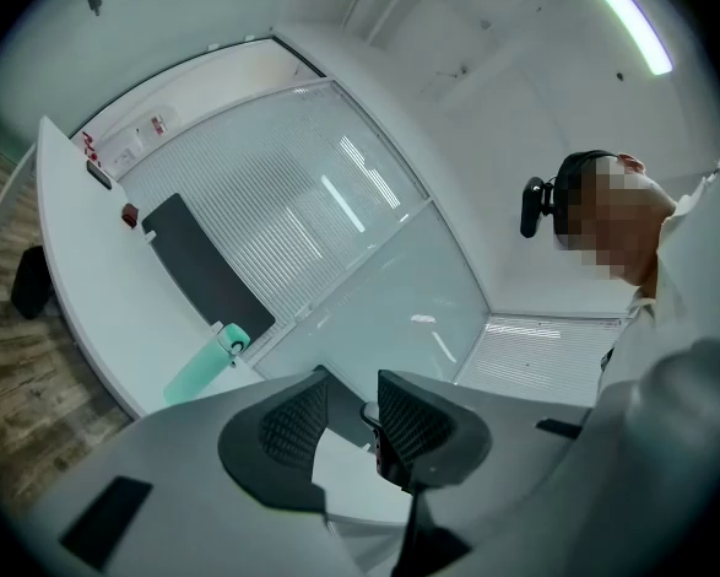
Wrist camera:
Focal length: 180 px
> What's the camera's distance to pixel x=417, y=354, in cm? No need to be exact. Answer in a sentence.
That's 122 centimetres.
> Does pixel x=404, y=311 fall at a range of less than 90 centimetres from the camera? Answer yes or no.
No
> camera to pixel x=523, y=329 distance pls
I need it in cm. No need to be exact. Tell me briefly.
Maybe 132 centimetres.
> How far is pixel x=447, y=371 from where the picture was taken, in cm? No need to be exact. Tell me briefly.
Maybe 136 centimetres.
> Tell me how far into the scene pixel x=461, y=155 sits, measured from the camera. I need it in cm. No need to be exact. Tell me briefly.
143 centimetres.
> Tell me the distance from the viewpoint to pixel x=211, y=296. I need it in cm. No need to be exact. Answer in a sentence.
It's roughly 69 centimetres from the lens.
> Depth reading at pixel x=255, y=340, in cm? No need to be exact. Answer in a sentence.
I'd say 77 centimetres.
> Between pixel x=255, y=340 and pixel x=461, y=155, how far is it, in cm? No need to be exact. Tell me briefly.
Looks like 222 centimetres.
